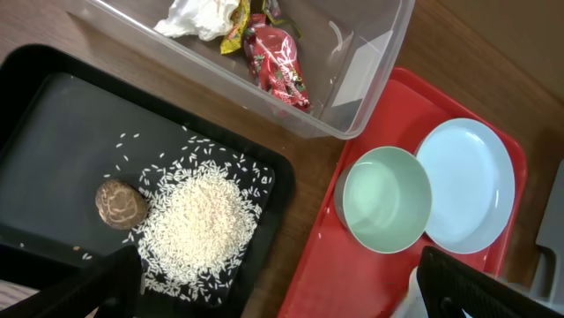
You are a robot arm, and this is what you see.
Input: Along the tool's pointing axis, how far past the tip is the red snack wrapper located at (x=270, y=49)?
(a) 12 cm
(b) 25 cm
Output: (b) 25 cm
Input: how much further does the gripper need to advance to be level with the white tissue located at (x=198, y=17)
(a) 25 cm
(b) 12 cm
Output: (a) 25 cm
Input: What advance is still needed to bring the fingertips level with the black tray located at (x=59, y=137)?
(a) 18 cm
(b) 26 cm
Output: (a) 18 cm
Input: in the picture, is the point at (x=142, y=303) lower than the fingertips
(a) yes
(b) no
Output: (a) yes
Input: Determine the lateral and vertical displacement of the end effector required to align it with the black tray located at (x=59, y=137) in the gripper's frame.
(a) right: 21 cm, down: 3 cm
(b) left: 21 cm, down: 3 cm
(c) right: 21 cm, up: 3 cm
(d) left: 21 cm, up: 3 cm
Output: (b) left: 21 cm, down: 3 cm
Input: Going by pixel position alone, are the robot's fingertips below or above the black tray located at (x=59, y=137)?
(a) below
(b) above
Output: (a) below
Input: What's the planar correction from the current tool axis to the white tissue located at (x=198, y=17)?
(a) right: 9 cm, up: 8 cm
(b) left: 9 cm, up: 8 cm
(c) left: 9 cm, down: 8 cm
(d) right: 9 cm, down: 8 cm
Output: (b) left: 9 cm, up: 8 cm
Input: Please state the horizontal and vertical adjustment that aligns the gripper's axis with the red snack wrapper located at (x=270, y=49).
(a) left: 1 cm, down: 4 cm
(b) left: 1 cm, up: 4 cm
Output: (b) left: 1 cm, up: 4 cm
